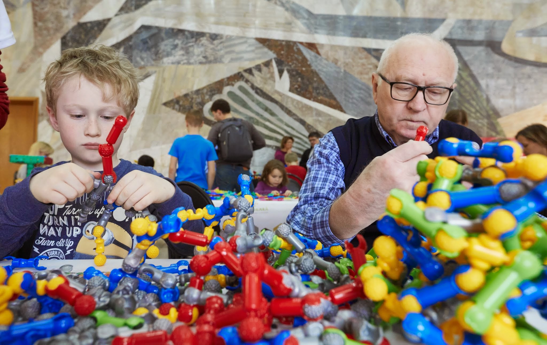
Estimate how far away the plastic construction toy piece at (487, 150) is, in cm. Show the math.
Opposite edges: (437, 147), (521, 153)
Physical span ≈ 10.2 cm
Span in pixels = √((521 - 437)² + (153 - 147)²) = 84 px
Focal length ≈ 390 px
Distance = focal length × physical span / span in pixels = 390 × 10.2 / 84 = 47.4 cm
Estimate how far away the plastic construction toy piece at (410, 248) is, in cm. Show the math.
Opposite edges: (384, 216), (442, 274)
Physical span ≈ 9.6 cm
Span in pixels = √((442 - 384)² + (274 - 216)²) = 82 px
Distance = focal length × physical span / span in pixels = 390 × 9.6 / 82 = 45.7 cm
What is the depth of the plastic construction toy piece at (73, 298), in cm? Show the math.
Opposite edges: (48, 281), (93, 310)
Physical span ≈ 7.0 cm
Span in pixels = √((93 - 48)² + (310 - 281)²) = 54 px
Distance = focal length × physical span / span in pixels = 390 × 7.0 / 54 = 50.6 cm
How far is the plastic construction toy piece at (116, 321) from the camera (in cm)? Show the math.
Opposite edges: (89, 315), (144, 320)
Physical span ≈ 6.6 cm
Span in pixels = √((144 - 89)² + (320 - 315)²) = 55 px
Distance = focal length × physical span / span in pixels = 390 × 6.6 / 55 = 46.8 cm
